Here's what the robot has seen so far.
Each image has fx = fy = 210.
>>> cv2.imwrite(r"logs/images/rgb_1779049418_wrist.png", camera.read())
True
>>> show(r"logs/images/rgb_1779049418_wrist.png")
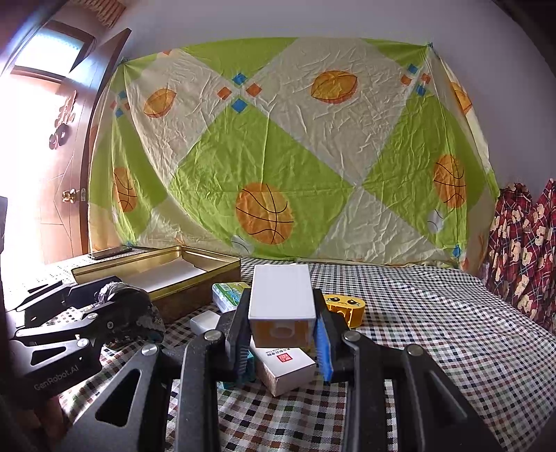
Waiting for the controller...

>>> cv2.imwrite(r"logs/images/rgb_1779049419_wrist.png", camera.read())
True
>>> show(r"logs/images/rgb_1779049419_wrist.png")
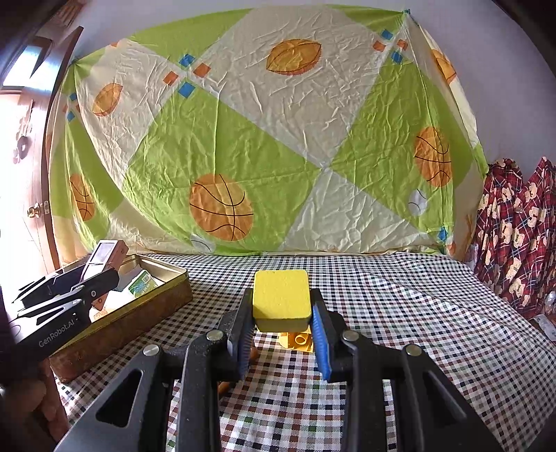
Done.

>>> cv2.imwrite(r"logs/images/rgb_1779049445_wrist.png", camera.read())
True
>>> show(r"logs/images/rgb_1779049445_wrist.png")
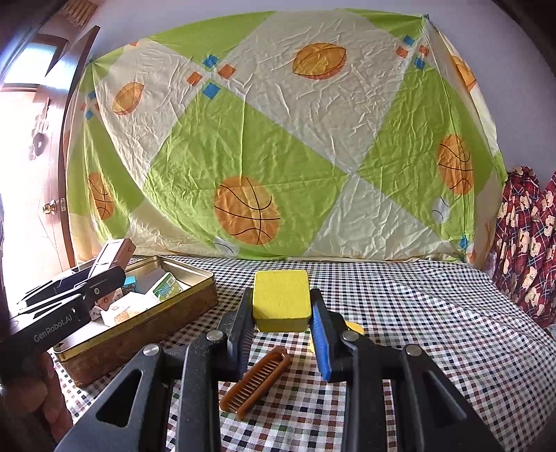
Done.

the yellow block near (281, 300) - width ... 29 mm
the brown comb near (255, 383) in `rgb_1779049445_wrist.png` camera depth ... 171 mm
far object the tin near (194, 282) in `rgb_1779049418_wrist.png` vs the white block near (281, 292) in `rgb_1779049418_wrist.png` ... the tin
